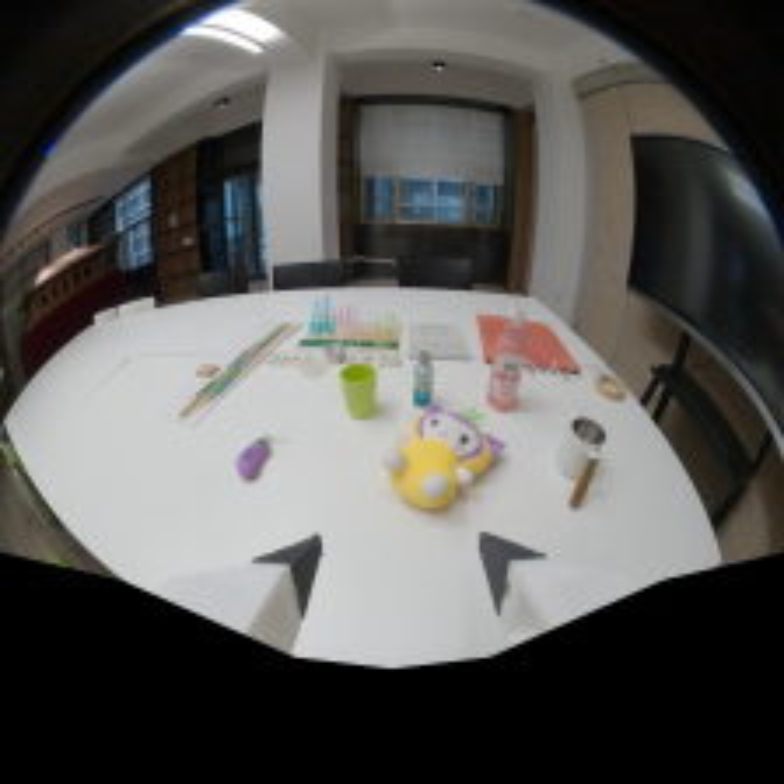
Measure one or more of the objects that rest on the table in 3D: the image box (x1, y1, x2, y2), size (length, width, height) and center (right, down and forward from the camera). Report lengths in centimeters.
yellow plush toy: [385, 406, 504, 508]; [18.2, 12.4, 8.6]; [7.5, 10.2, 46.0] cm
purple eggplant toy: [234, 434, 270, 480]; [8.7, 3.6, 3.2]; [-23.7, 11.7, 48.7] cm

